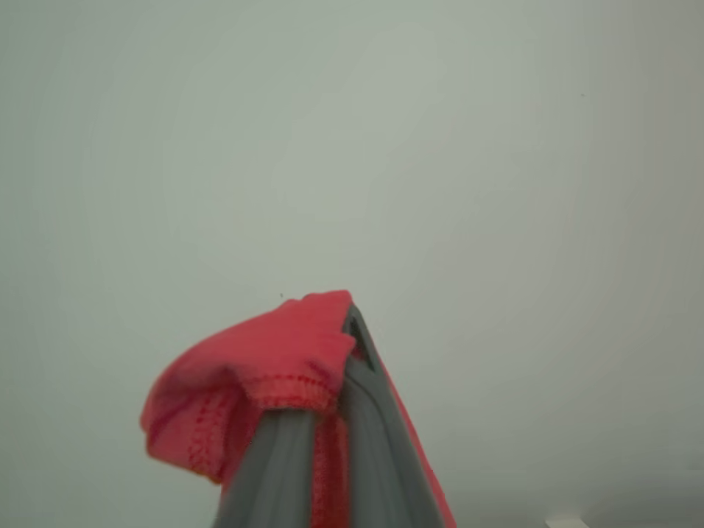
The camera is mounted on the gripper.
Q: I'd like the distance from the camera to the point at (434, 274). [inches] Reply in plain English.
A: From where the picture was taken, the point at (434, 274) is about 22.6 in away.
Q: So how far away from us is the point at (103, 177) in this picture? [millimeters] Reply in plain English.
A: In this image, the depth of the point at (103, 177) is roughly 513 mm.
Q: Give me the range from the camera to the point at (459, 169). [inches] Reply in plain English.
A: The point at (459, 169) lies at roughly 22.1 in from the camera.
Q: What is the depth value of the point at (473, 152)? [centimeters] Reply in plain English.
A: In camera coordinates, the point at (473, 152) has a depth of 56.0 cm.
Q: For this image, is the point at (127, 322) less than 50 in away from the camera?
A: yes
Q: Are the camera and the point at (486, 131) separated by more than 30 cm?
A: yes
